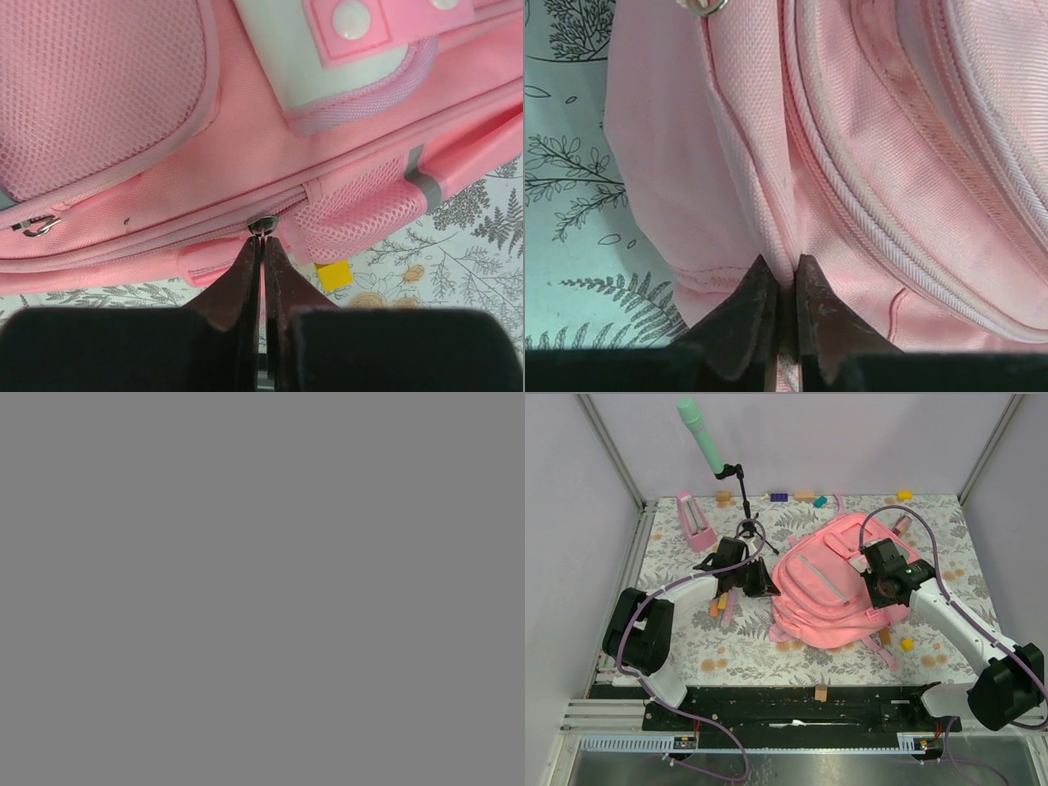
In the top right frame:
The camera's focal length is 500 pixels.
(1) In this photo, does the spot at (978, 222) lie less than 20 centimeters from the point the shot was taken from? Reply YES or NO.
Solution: YES
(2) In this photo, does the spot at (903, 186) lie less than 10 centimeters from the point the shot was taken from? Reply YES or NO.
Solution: NO
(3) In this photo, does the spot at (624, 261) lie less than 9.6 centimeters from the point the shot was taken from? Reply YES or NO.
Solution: NO
